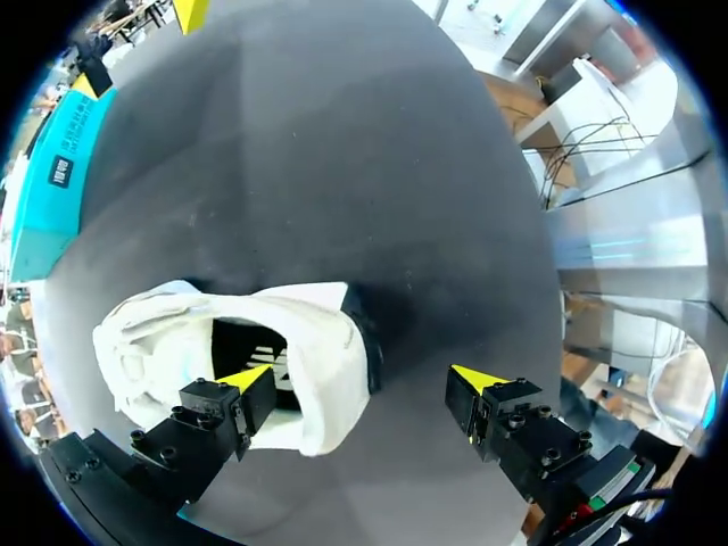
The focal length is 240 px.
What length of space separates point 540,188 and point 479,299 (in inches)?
30.61

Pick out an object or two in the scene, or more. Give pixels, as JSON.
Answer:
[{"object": "shoe", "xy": [323, 340]}]

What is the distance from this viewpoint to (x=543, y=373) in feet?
0.677

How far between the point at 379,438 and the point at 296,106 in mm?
339

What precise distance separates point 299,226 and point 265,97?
0.162m

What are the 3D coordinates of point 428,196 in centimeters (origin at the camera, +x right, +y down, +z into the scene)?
(5.8, -7.3, 19.8)

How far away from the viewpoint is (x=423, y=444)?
0.197 metres

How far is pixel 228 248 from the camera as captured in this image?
18.8 centimetres

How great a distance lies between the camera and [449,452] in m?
0.199

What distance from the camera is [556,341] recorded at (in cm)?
20.7

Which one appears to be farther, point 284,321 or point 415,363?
point 415,363

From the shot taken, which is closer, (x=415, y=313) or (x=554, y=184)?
(x=415, y=313)

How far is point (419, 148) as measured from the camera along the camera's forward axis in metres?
0.198

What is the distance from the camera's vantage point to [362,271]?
194mm

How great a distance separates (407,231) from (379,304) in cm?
6.5

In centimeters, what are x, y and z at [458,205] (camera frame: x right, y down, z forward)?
(8.8, -6.7, 20.0)

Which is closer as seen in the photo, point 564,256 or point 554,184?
point 564,256

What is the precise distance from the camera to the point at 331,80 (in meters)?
0.194
